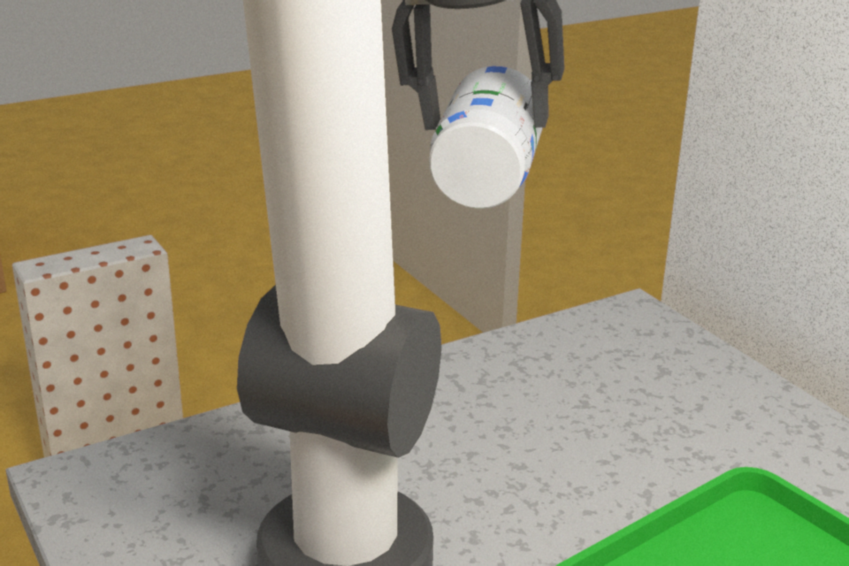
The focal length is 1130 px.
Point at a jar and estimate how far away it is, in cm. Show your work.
Position in the image: (485, 138)
Endpoints: (439, 121), (534, 152)
Span in pixels = √((534 - 439)² + (152 - 121)²) = 100 px
Real span ≈ 8.1 cm
Depth = focal length × real span / span in pixels = 1130 × 8.1 / 100 = 91.5 cm
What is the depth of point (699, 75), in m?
1.132
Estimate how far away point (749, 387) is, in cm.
104.4
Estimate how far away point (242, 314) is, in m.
3.107
